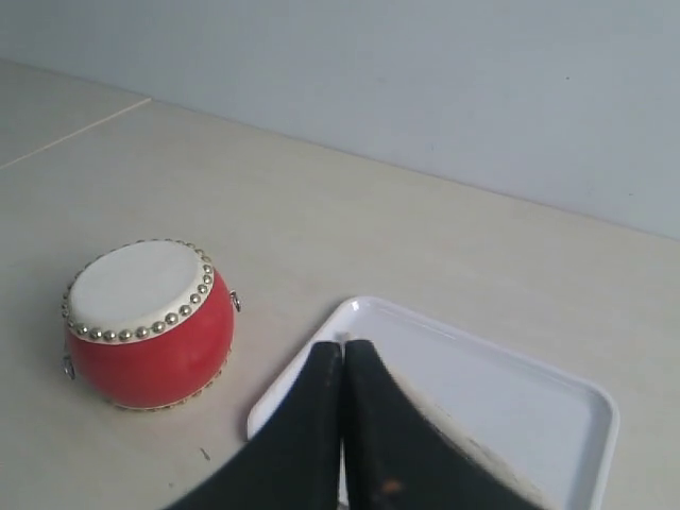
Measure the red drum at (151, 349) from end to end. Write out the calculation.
Real size ~ 14.4 cm
Edge pixels: (148, 241), (154, 408)
Apparent size = sqrt((154 - 148)**2 + (408 - 241)**2) = 167 px
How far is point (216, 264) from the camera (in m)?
0.614
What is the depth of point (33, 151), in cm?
86.5
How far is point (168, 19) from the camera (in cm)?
87.1
